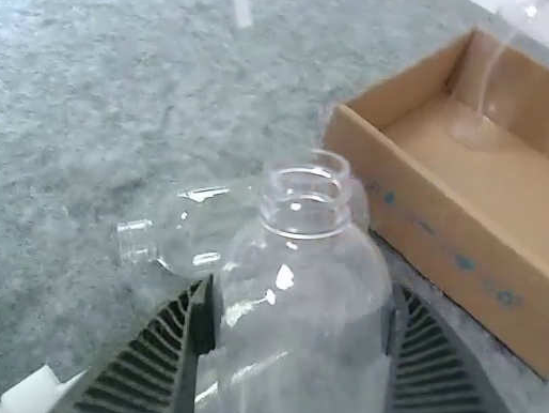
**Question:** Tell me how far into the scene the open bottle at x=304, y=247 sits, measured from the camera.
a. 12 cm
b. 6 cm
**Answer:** a. 12 cm

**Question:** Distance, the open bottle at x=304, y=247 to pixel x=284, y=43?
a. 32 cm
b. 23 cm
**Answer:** a. 32 cm

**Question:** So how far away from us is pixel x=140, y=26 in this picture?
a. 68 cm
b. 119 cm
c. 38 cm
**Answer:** c. 38 cm

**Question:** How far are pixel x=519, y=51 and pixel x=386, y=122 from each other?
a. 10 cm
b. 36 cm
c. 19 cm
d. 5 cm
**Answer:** a. 10 cm

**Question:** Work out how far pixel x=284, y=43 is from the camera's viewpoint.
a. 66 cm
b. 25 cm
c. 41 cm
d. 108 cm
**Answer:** c. 41 cm

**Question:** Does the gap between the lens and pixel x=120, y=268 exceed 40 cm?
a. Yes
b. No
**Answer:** b. No

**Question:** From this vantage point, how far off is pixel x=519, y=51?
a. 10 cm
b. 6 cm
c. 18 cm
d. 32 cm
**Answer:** d. 32 cm

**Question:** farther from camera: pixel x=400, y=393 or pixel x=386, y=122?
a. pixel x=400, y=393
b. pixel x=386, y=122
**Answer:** b. pixel x=386, y=122

